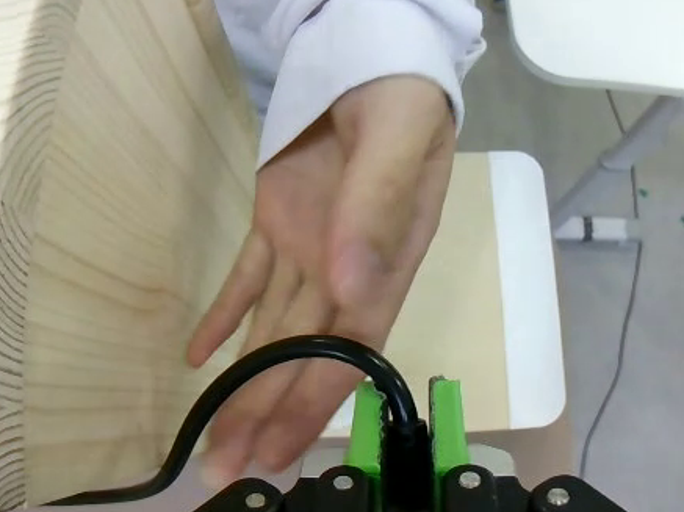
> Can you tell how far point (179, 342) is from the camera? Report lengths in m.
0.224 metres
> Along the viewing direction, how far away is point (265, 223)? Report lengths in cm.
24.8 centimetres
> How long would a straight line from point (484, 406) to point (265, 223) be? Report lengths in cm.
20.7 centimetres
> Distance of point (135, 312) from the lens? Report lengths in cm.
17.6 centimetres
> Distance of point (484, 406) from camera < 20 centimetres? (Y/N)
N
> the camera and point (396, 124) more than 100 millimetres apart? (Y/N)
Y
